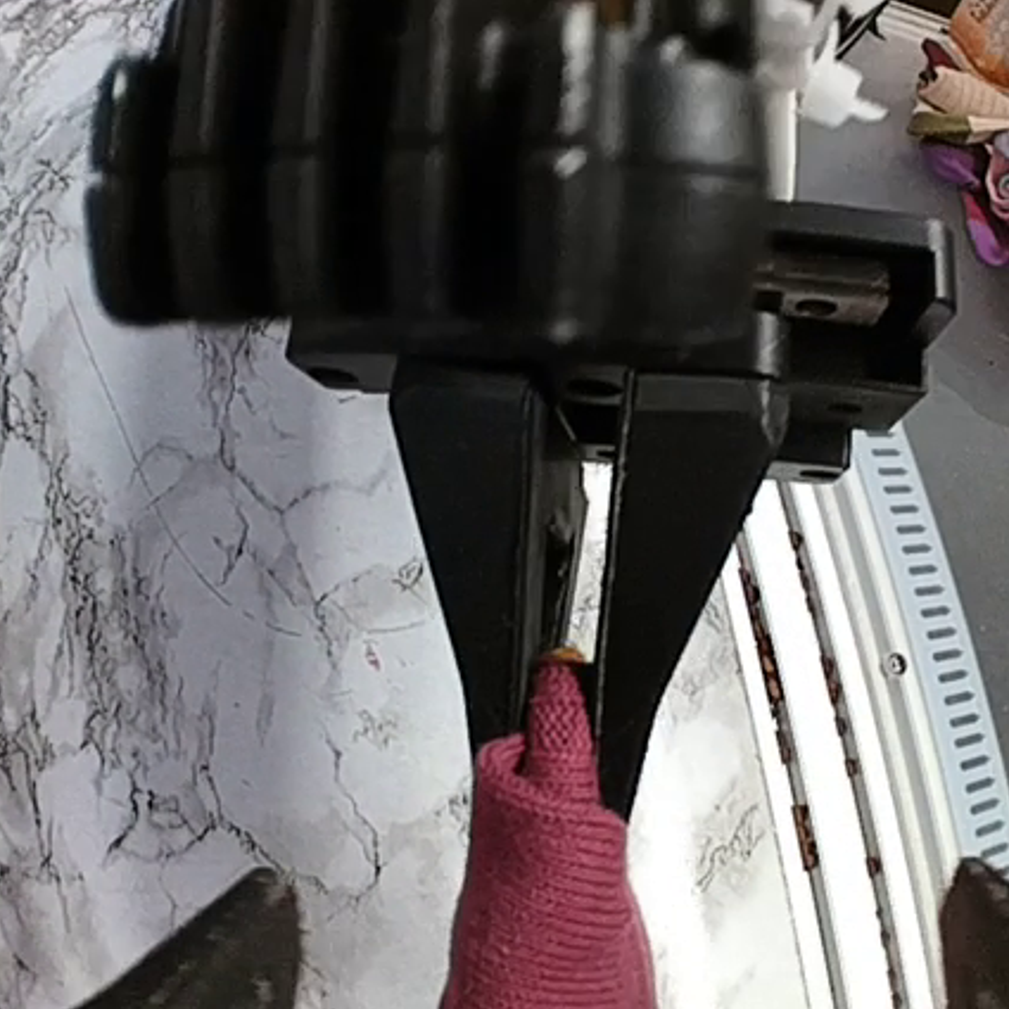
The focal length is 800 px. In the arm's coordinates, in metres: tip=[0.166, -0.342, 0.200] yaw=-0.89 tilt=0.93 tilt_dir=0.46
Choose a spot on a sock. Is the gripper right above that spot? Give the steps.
Sock: at (551, 972)
Going straight down, the gripper lands at: (609, 918)
Offset right in the image ~ -0.007 m
Offset up in the image ~ -0.007 m
Image right, in the arm's axes = (cos(yaw), sin(yaw)) = (cos(-0.89), sin(-0.89)) = (0.629, -0.777)
Image up, in the arm's axes = (-sin(yaw), cos(yaw)) = (0.777, 0.629)
Move = offset right * image right + offset up * image up = -0.007 * (0.629, -0.777) + (-0.007) * (0.777, 0.629) = (-0.010, 0.001) m
Target = tip + move = (0.166, -0.342) + (-0.010, 0.001) = (0.156, -0.341) m
Distance to move = sqrt((-0.010)**2 + 0.001**2) = 0.010 m
Lined up (within 0.02 m)? 0.010 < 0.02, so yes
